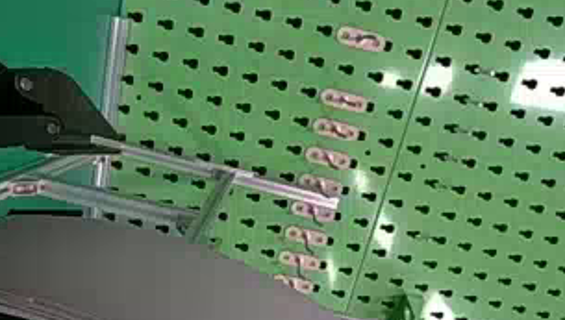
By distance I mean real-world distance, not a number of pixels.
distance from the spot at pixel (380, 73) to the spot at pixel (167, 98): 35.6 centimetres
lens-to-spot at pixel (380, 73) distance: 67.0 centimetres
direct distance the spot at pixel (527, 23)–the spot at pixel (62, 187): 73.7 centimetres
distance camera to the spot at pixel (527, 23): 65.0 centimetres
front-most of the spot at pixel (62, 187), the spot at pixel (288, 171): The spot at pixel (62, 187)
the spot at pixel (167, 98) range from camera: 67.5 centimetres
